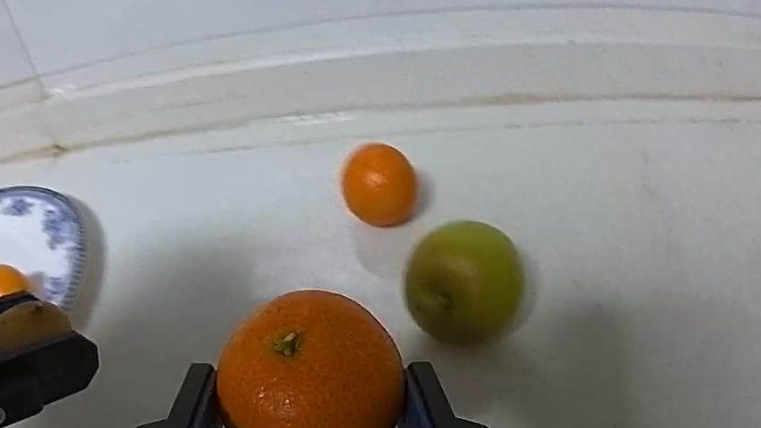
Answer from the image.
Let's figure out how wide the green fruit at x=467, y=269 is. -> 46 mm.
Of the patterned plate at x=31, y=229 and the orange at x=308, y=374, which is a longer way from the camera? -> The patterned plate.
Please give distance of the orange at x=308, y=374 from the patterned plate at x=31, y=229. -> 289 mm.
